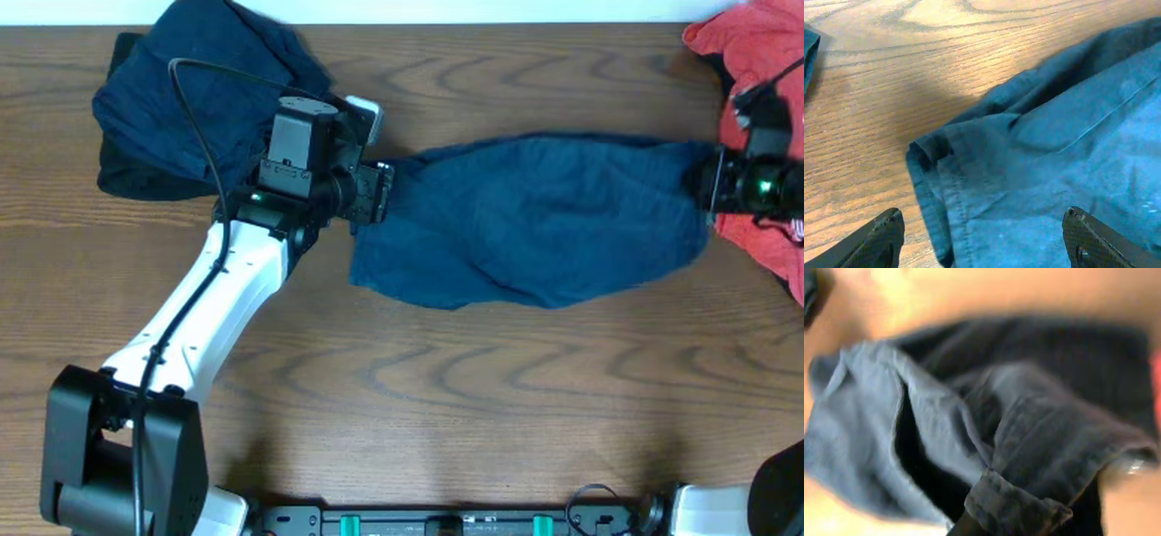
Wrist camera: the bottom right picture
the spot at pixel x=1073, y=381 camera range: 27 cm
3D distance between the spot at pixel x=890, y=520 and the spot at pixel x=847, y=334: 32 cm
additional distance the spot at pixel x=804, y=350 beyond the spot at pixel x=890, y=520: 14 cm
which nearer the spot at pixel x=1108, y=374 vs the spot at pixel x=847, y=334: the spot at pixel x=1108, y=374
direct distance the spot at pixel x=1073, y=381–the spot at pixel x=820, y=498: 44 cm
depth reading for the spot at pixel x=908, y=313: 39 cm
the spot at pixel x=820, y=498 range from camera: 42 cm
